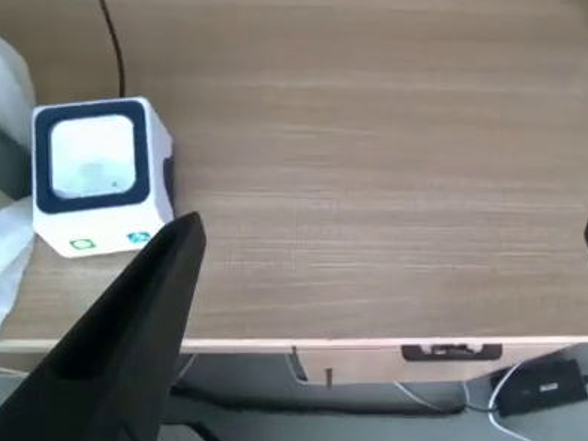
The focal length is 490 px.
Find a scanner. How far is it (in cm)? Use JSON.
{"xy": [99, 174], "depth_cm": 38.1}
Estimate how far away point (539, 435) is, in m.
1.10
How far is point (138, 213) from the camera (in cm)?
37.7
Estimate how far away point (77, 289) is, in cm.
40.8
